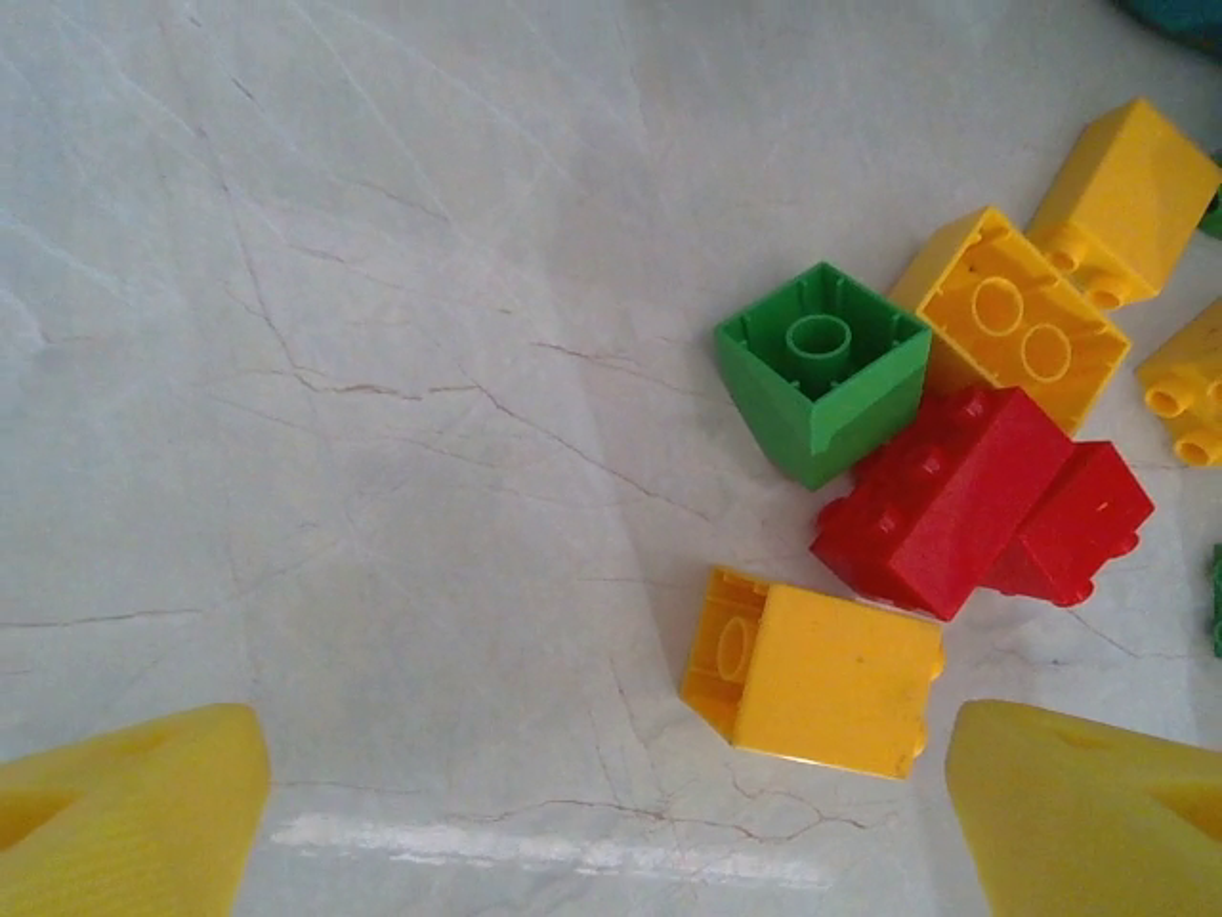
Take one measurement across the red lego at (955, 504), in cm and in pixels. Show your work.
Physical size ≈ 3.2 cm
Opposite edges: (886, 447), (1006, 546)
Size in the image = √((1006 - 886)² + (546 - 447)²) = 156 px
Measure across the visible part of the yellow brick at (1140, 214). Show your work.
Physical size ≈ 3.4 cm
Opposite edges: (1062, 170), (1188, 242)
Size in the image = √((1188 - 1062)² + (242 - 170)²) = 145 px
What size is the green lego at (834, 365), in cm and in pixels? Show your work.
Physical size ≈ 4.0 cm
Opposite edges: (746, 419), (914, 317)
Size in the image = √((914 - 746)² + (419 - 317)²) = 197 px
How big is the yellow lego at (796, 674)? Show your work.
Physical size ≈ 4.8 cm
Opposite edges: (693, 648), (923, 707)
Size in the image = √((923 - 693)² + (707 - 648)²) = 237 px
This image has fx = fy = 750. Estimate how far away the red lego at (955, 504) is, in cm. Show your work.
Distance = focal length × physical size / size in the image = 750 × 3.2 / 156 = 15.4 cm
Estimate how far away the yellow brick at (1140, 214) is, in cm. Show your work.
Distance = focal length × physical size / size in the image = 750 × 3.4 / 145 = 17.6 cm
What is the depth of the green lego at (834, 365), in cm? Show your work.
Distance = focal length × physical size / size in the image = 750 × 4.0 / 197 = 15.2 cm
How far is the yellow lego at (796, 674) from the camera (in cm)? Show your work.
Distance = focal length × physical size / size in the image = 750 × 4.8 / 237 = 15.2 cm
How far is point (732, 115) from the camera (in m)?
0.17
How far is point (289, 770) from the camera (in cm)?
15.0
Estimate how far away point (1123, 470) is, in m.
0.16
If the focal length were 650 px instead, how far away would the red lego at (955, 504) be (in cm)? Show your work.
Distance = focal length × physical size / size in the image = 650 × 3.2 / 156 = 13.3 cm
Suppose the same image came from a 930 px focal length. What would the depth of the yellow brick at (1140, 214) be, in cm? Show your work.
Distance = focal length × physical size / size in the image = 930 × 3.4 / 145 = 21.8 cm
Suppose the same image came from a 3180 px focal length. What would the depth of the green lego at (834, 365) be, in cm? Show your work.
Distance = focal length × physical size / size in the image = 3180 × 4.0 / 197 = 64.6 cm
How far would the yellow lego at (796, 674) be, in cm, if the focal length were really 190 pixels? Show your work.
Distance = focal length × physical size / size in the image = 190 × 4.8 / 237 = 3.8 cm
